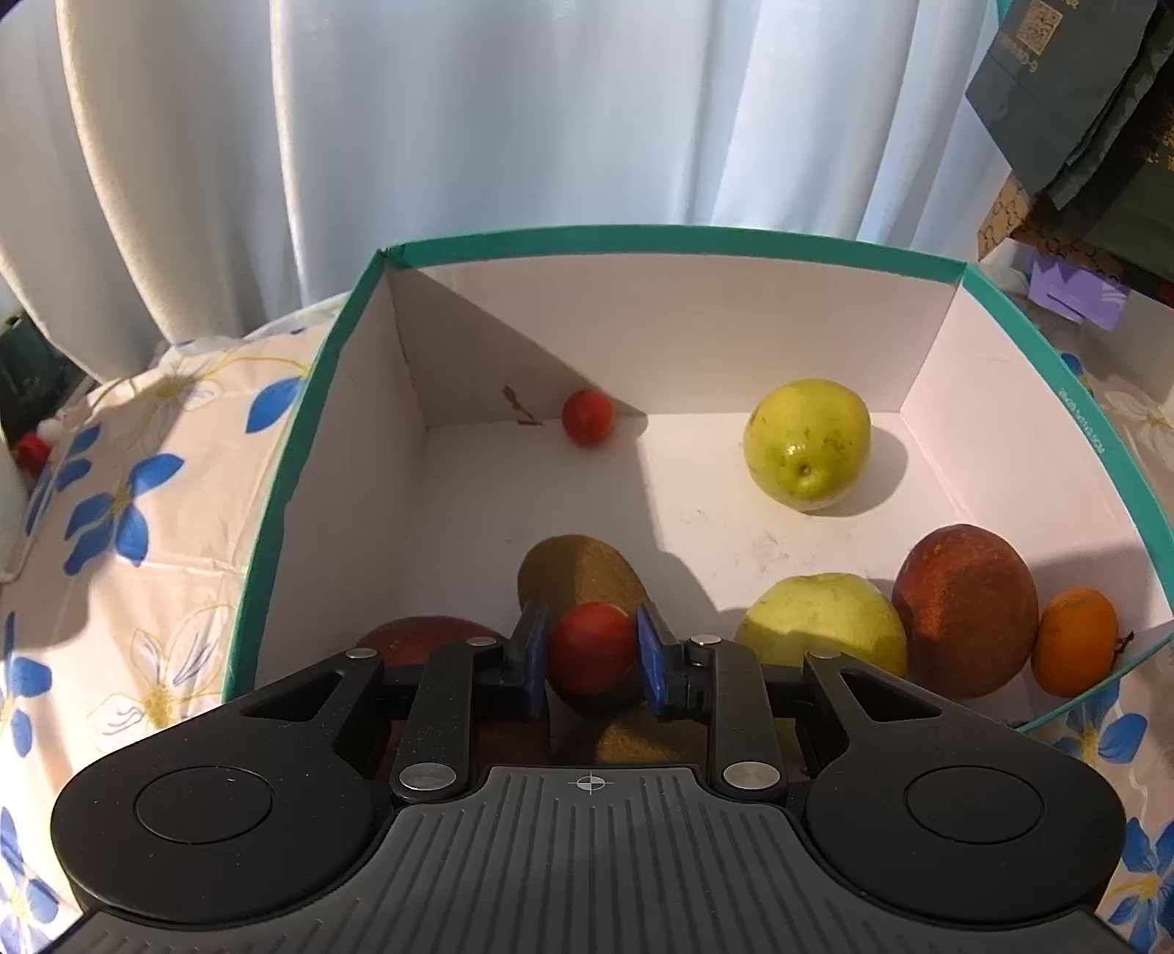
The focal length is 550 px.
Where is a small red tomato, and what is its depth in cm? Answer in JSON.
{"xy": [593, 641], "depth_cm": 12.8}
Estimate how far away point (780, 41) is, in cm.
29.6
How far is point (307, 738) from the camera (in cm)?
6.3
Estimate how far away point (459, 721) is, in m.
0.07
